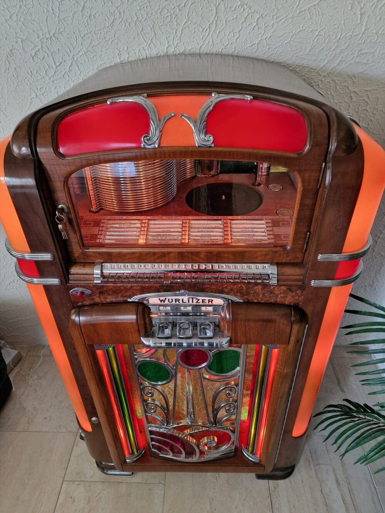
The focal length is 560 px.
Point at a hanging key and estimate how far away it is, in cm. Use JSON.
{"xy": [61, 219], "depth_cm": 131.6}
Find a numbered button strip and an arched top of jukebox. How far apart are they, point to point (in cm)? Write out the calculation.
Numbered button strip: at (186, 273), depth ≈ 137.9 cm
Arched top of jukebox: at (196, 118), depth ≈ 122.3 cm
Gap in the image plane ≈ 34.4 cm
Depth gap = 137.9 − 122.3 = 15.6 cm
Total distance = √(gap in the image plane² + depth gap²) = √(34.4² + 15.6²) = 37.8 cm
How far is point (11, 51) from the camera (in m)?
1.596
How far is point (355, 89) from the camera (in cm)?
164.9
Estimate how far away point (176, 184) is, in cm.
148.6
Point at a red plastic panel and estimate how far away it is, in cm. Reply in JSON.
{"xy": [257, 126], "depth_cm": 122.7}
